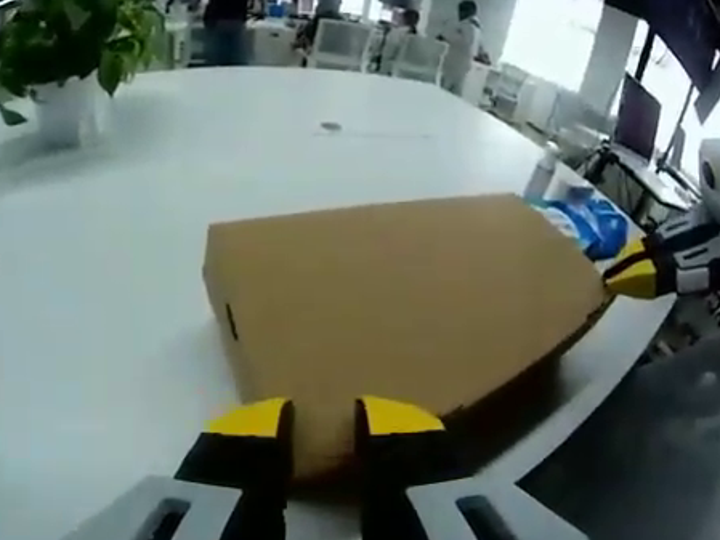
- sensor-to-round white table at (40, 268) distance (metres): 0.225
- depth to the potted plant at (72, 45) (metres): 0.258
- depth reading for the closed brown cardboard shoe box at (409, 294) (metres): 0.175
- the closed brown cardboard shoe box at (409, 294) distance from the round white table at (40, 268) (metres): 0.345
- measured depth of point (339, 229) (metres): 0.206
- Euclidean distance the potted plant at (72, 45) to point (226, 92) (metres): 0.441
